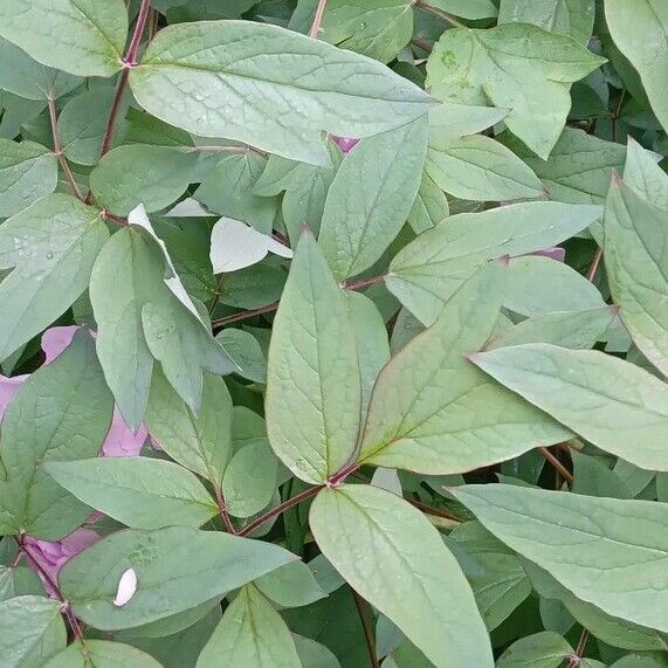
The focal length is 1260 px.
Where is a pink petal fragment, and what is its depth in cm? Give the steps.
Location: (123, 439)
Endpoints: (117, 407), (121, 456)
Apparent size = √((121 − 117)² + (456 − 407)²) = 49 px
Real size ≈ 1.7 cm
Depth = focal length × real size ÷ apparent size = 1260 × 1.7 ÷ 49 = 43.7 cm
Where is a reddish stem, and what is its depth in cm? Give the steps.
Location: (61, 149)
Endpoints: (47, 98), (81, 200)
Apparent size = √((81 − 47)² + (200 − 98)²) = 108 px
Real size ≈ 3.9 cm
Depth = focal length × real size ÷ apparent size = 1260 × 3.9 ÷ 108 = 45.5 cm
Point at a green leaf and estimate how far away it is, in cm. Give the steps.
Location: (273, 98)
Endpoints: (132, 70), (427, 108)
Apparent size = √((427 − 132)² + (108 − 70)²) = 297 px
Real size ≈ 9.5 cm
Depth = focal length × real size ÷ apparent size = 1260 × 9.5 ÷ 297 = 40.3 cm
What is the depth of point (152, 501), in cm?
40.8
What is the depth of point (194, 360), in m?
0.419
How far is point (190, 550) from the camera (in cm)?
38.5
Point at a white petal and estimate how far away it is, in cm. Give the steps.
Location: (125, 587)
Endpoints: (118, 606), (132, 569)
Apparent size = √((132 − 118)² + (606 − 569)²) = 40 px
Real size ≈ 1.2 cm
Depth = focal length × real size ÷ apparent size = 1260 × 1.2 ÷ 40 = 37.8 cm
